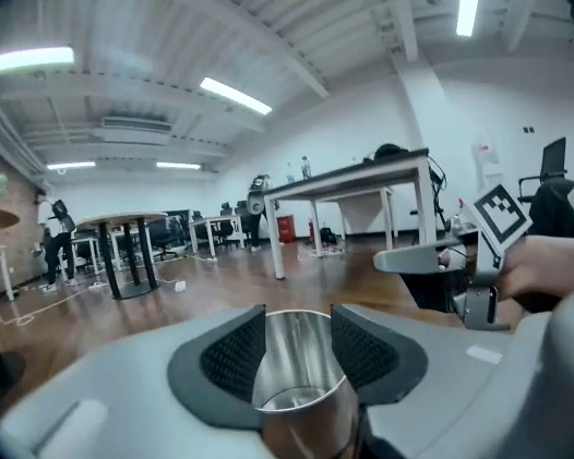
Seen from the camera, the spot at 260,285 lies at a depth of one hundred thirty-three centimetres.
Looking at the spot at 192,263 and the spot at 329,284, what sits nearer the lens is the spot at 329,284.
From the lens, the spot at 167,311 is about ninety-five centimetres away.
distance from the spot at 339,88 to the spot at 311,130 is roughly ninety-eight centimetres
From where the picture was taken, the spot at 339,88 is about two hundred forty-one centimetres away.
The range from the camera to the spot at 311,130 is two hundred ninety-nine centimetres.
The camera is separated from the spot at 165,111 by two hundred fifty-one centimetres.
